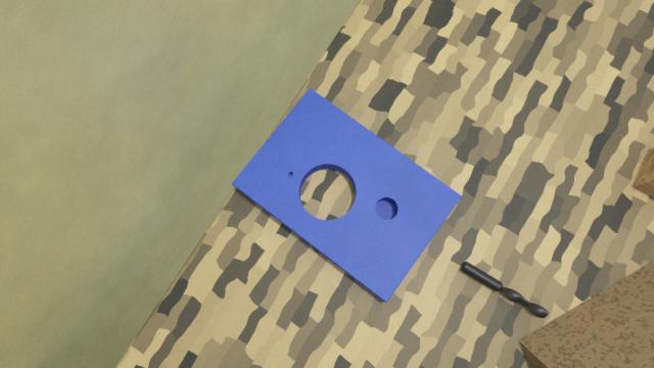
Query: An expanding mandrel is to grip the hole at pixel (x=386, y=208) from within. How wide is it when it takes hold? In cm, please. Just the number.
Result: 1.9
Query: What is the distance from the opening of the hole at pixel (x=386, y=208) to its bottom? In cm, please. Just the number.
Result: 1.4
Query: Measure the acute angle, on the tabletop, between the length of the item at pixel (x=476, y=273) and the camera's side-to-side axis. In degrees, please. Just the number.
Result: 32
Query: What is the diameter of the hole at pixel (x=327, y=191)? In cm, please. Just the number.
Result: 4.7
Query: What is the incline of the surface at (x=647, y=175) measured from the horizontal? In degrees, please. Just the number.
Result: 90
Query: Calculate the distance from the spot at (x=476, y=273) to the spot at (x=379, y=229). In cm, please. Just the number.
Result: 8.6
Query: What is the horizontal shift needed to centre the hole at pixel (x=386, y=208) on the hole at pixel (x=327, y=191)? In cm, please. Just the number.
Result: 5.0
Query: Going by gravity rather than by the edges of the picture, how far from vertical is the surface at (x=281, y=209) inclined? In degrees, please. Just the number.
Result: 90
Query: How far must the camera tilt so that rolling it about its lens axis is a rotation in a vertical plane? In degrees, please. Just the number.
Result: 78
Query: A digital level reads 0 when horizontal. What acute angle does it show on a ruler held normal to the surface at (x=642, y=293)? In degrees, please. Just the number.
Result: 32
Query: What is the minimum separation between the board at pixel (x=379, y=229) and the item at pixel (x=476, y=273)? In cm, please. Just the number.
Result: 3.4
